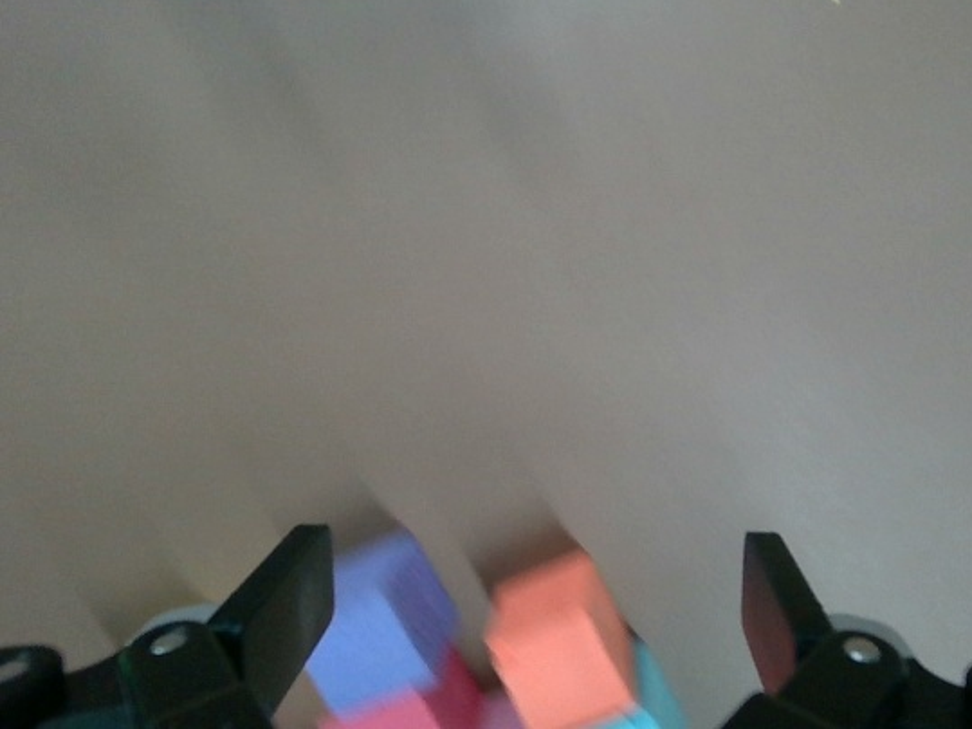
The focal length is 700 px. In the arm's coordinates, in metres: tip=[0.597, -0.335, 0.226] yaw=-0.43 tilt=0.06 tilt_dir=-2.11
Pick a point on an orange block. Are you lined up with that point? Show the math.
Orange block: at (559, 643)
Spot straight below the gripper: (567, 352)
Gap right in the picture ≈ -0.005 m
Gap up in the picture ≈ -0.138 m
Picture right, in the arm's axes = (cos(yaw), sin(yaw)) = (cos(-0.43), sin(-0.43)) = (0.909, -0.417)
Picture up, in the arm's axes = (-sin(yaw), cos(yaw)) = (0.417, 0.909)
Move = gap right × picture right + gap up × picture up = -0.005 × (0.909, -0.417) + (-0.138) × (0.417, 0.909) = (-0.062, -0.123) m
Goal = tip + move = (0.597, -0.335) + (-0.062, -0.123) = (0.535, -0.458) m
Length of the move = √((-0.062)² + (-0.123)²) = 0.138 m
Lined up (within 0.02 m)? 0.138 ≥ 0.02, so no
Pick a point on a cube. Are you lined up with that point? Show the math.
Cube: at (383, 648)
Spot straight below the gripper: (567, 352)
Gap right in the picture ≈ -0.097 m
Gap up in the picture ≈ -0.143 m
Picture right, in the arm's axes = (cos(yaw), sin(yaw)) = (cos(-0.43), sin(-0.43)) = (0.909, -0.417)
Picture up, in the arm's axes = (-sin(yaw), cos(yaw)) = (0.417, 0.909)
Move = gap right × picture right + gap up × picture up = -0.097 × (0.909, -0.417) + (-0.143) × (0.417, 0.909) = (-0.148, -0.090) m
Goal = tip + move = (0.597, -0.335) + (-0.148, -0.090) = (0.449, -0.425) m
Length of the move = √((-0.148)² + (-0.090)²) = 0.173 m
Lined up (within 0.02 m)? 0.173 ≥ 0.02, so no
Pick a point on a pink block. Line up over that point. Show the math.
Pink block: at (451, 692)
Spot straight below the gripper: (567, 352)
Gap right in the picture ≈ -0.069 m
Gap up in the picture ≈ -0.190 m
Picture right, in the arm's axes = (cos(yaw), sin(yaw)) = (cos(-0.43), sin(-0.43)) = (0.909, -0.417)
Picture up, in the arm's axes = (-sin(yaw), cos(yaw)) = (0.417, 0.909)
Move = gap right × picture right + gap up × picture up = -0.069 × (0.909, -0.417) + (-0.190) × (0.417, 0.909) = (-0.142, -0.144) m
Goal = tip + move = (0.597, -0.335) + (-0.142, -0.144) = (0.455, -0.479) m
Length of the move = √((-0.142)² + (-0.144)²) = 0.202 m
Lined up before moving (within 0.02 m)? 0.202 ≥ 0.02, so no
